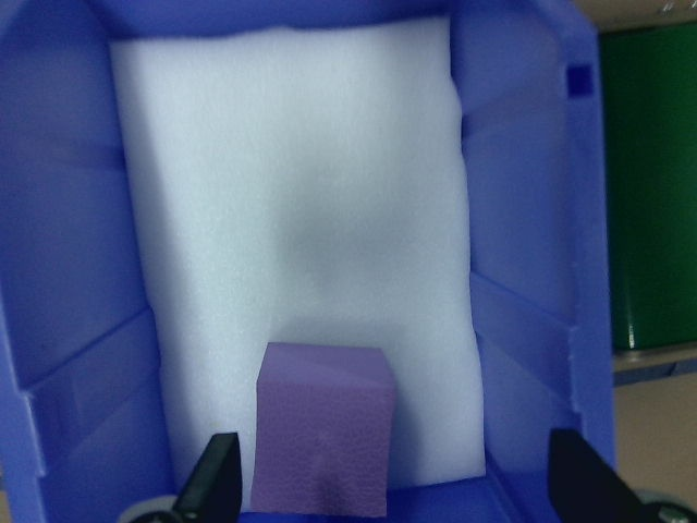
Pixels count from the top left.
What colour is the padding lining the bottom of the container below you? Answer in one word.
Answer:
White
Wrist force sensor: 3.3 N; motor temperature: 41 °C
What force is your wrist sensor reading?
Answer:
Your wrist force sensor is reading 3.3 N.
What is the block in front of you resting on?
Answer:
The soft padding in the bin
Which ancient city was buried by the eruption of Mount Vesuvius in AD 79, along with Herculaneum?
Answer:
Pompeii was buried by the eruption along with Herculaneum.
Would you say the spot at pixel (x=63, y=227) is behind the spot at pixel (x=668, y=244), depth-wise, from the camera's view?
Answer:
No
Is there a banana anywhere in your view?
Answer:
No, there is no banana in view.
